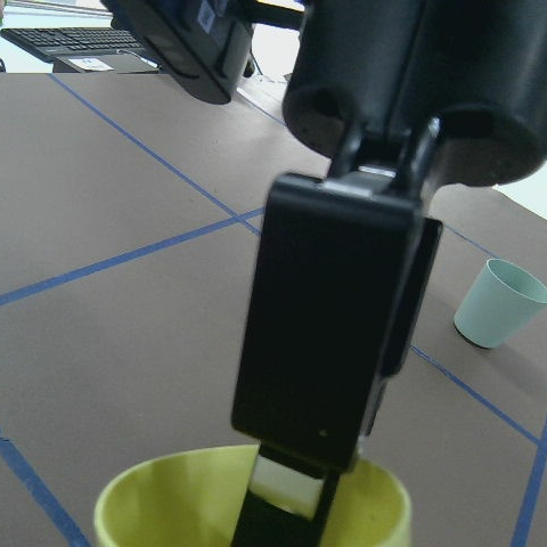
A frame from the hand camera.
> Which has more distance from the camera: the green cup at (506, 295) or the yellow cup at (177, 500)? Tell me briefly.
The green cup, by depth.
> What size is the green cup at (506, 295) along its longest edge in cm? Round it. Tell me briefly.
Approximately 10 cm.
